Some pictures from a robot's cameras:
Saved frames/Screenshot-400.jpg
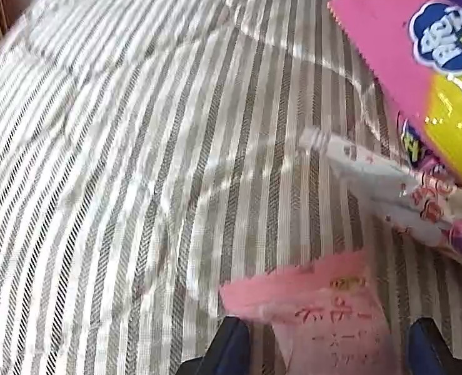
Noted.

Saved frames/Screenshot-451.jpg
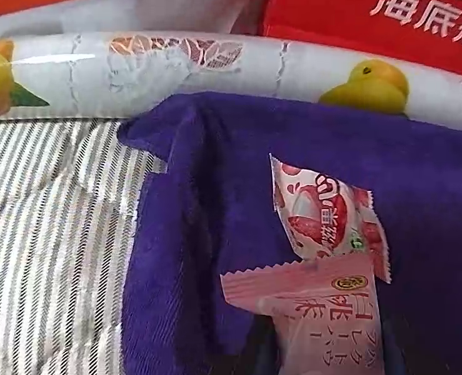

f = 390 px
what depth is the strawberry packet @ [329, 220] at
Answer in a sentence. The range from the camera to the strawberry packet @ [329, 220] is 7.7in.
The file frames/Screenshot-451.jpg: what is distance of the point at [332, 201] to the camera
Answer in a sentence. From the lens, the point at [332, 201] is about 7.9in away.
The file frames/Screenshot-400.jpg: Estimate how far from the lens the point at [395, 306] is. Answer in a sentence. In camera coordinates, the point at [395, 306] has a depth of 4.8in.
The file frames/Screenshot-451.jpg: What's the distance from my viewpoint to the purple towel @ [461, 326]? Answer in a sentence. The scene depth at the purple towel @ [461, 326] is 7.2in.
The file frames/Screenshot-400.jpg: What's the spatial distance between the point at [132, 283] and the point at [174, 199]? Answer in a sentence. As the crow flies, the point at [132, 283] to the point at [174, 199] is 1.5in.
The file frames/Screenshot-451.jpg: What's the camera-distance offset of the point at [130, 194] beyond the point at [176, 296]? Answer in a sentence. The offset in depth of the point at [130, 194] relative to the point at [176, 296] is 2.7in.
